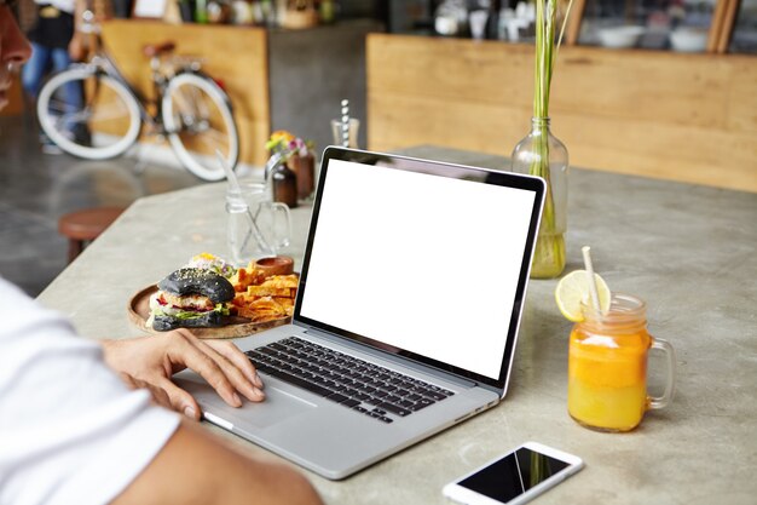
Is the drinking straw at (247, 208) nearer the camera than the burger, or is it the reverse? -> The drinking straw at (247, 208) and the burger differ in depth, and the closer of them is the burger.
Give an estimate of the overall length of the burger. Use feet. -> At its longest, the burger measures roughly 0.4 feet.
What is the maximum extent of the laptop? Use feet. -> At its longest, the laptop measures roughly 1.3 feet.
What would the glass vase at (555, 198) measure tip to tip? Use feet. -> In real life, the glass vase at (555, 198) is about 0.7 feet long.
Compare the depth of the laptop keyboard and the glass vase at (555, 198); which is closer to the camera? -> When the laptop keyboard and the glass vase at (555, 198) are compared by distance to the camera, the closer is the laptop keyboard.
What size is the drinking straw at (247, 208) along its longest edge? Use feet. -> The length of the drinking straw at (247, 208) is about 0.5 feet.
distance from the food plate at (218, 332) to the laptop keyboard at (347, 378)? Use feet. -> Straight-line distance, the food plate at (218, 332) to the laptop keyboard at (347, 378): 0.8 feet.
